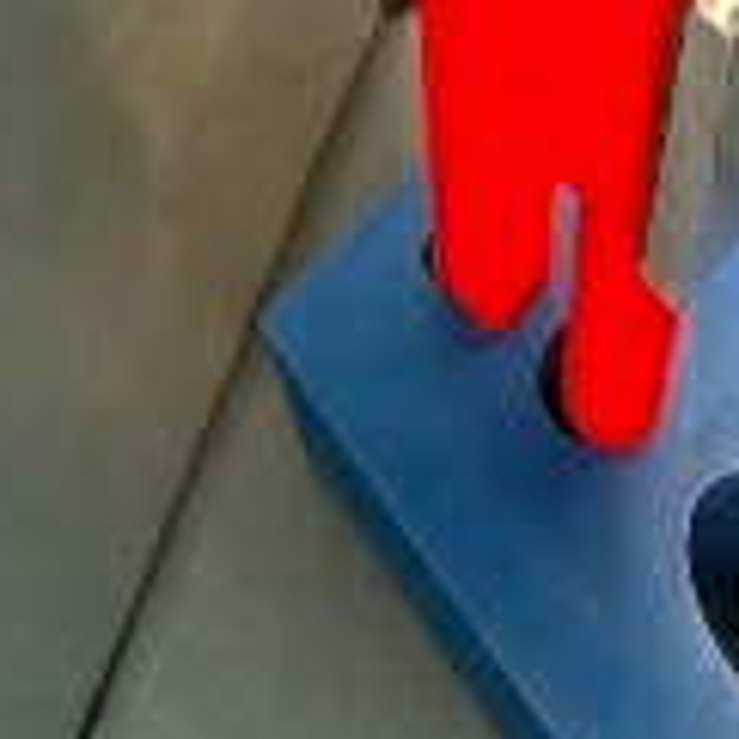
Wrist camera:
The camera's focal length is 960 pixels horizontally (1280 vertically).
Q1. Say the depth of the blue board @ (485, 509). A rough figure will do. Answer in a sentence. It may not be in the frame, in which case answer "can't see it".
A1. The depth is 18 cm.

